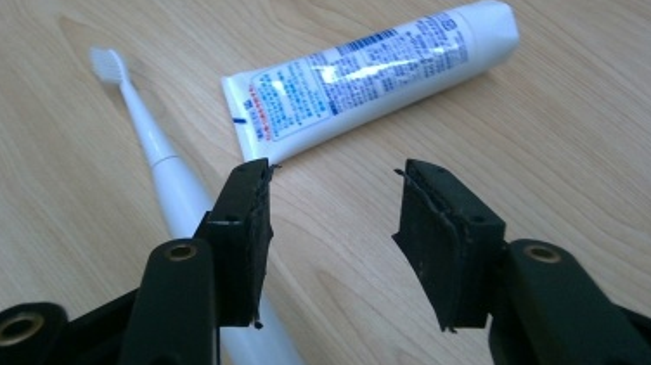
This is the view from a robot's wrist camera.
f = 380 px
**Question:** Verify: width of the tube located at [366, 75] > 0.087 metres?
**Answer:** no

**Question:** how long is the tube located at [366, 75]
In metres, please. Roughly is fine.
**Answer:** 0.16

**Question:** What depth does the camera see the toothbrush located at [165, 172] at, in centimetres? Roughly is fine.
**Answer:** 18

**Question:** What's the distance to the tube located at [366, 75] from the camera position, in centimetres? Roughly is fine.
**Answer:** 19

